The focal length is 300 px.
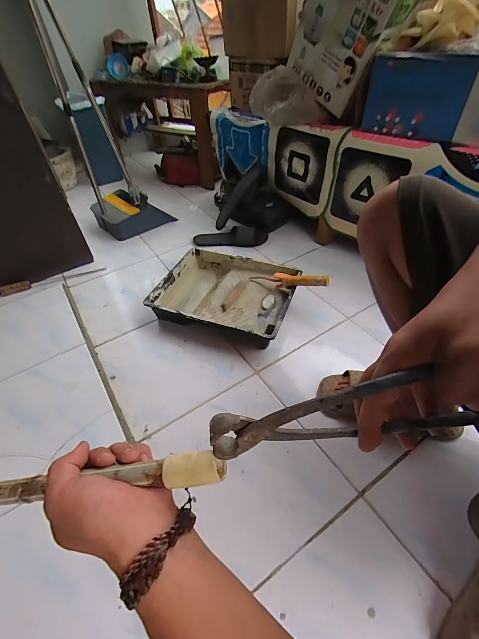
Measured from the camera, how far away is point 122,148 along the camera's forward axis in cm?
183.6

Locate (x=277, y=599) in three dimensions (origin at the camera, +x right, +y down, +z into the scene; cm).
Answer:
(5.3, 39.0, 41.5)

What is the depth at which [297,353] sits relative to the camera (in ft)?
2.36

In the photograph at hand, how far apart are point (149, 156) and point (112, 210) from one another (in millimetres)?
956

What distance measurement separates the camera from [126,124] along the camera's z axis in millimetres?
1626

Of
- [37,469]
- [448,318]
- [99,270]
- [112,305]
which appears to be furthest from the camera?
[99,270]

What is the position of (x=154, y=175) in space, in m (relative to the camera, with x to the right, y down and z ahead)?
(-0.466, -0.791, 1.641)

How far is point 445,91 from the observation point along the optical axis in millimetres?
695

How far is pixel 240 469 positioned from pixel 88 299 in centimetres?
67.6

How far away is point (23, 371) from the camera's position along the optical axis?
0.70 meters

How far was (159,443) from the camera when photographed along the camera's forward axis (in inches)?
22.36

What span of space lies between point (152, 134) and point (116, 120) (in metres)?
0.20

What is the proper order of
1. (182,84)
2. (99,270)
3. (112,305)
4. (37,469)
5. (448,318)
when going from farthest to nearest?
(182,84), (99,270), (112,305), (37,469), (448,318)

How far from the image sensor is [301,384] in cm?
66.9

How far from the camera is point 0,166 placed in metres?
0.80

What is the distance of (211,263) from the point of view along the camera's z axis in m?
0.94

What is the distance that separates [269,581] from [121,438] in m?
0.33

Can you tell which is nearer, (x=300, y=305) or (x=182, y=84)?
(x=300, y=305)

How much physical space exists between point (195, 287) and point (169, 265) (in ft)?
0.64

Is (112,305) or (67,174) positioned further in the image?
(67,174)

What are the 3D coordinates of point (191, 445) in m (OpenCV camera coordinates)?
(-0.091, 0.241, 0.570)

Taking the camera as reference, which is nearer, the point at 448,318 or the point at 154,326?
the point at 448,318
